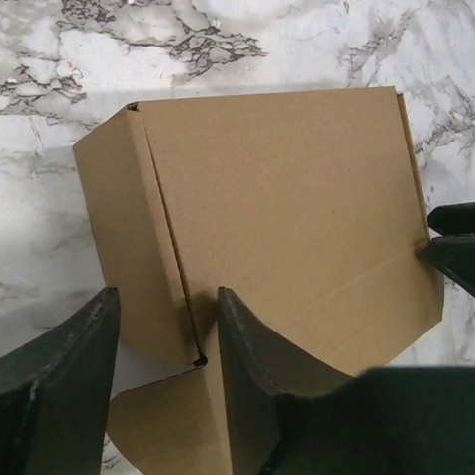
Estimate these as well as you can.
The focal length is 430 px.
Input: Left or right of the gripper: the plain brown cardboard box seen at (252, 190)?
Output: right
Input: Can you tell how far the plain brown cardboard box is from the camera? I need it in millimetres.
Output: approx. 169 mm
